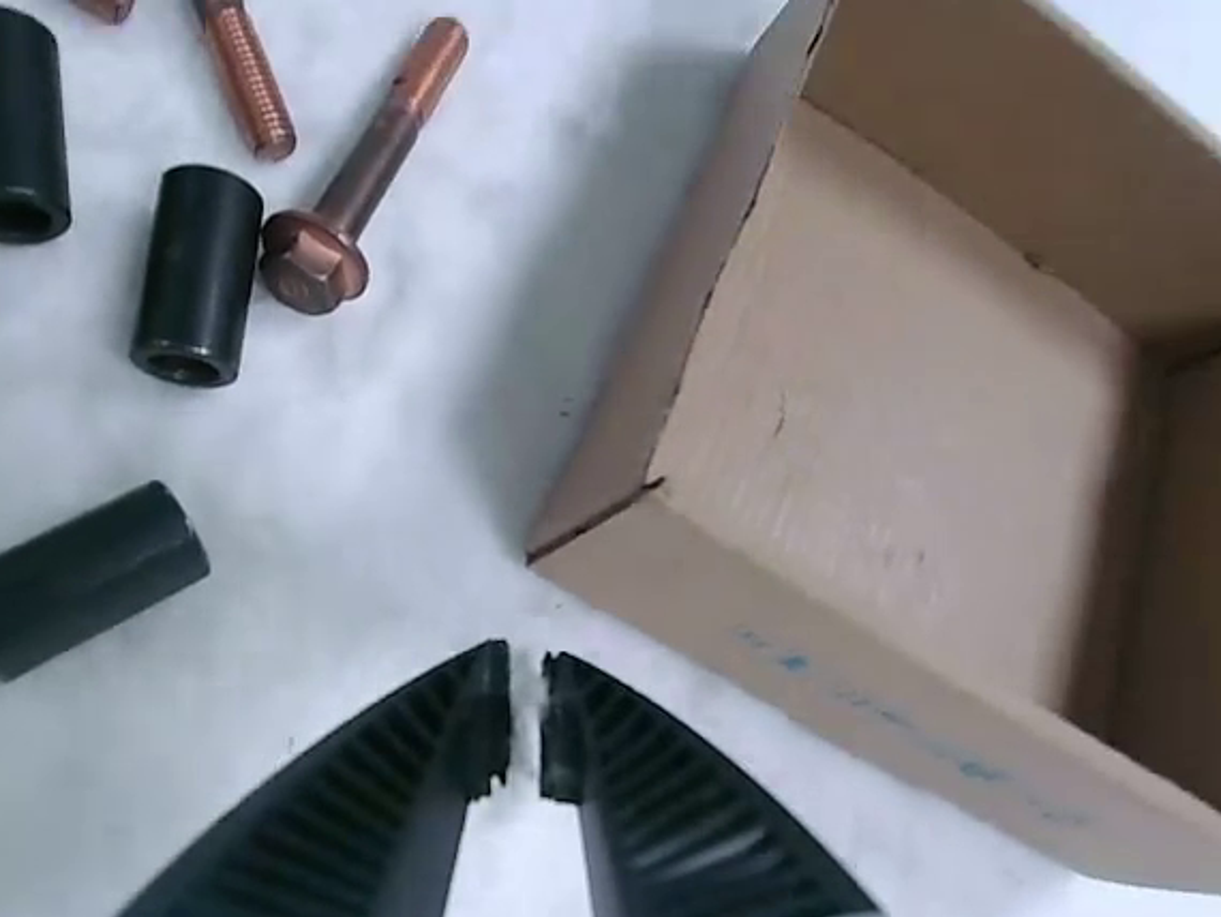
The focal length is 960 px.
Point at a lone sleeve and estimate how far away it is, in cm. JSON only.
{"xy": [80, 581], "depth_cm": 14.3}
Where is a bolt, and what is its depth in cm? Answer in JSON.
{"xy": [367, 161], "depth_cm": 18.1}
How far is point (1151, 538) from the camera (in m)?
0.24
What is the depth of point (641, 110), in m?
0.22
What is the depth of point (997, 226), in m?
0.26
